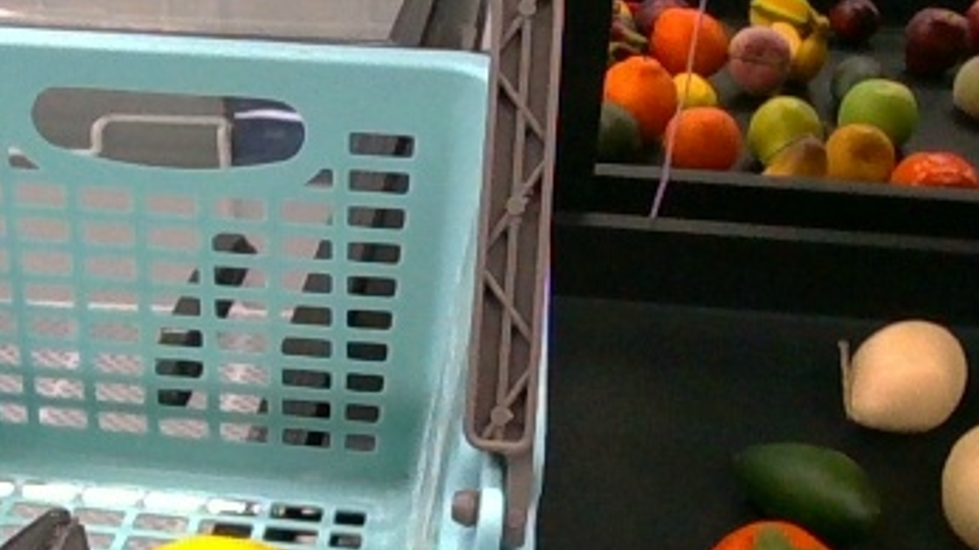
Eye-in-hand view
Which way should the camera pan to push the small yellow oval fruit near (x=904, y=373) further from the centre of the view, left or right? left
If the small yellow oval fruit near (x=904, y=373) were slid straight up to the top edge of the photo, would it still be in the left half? no
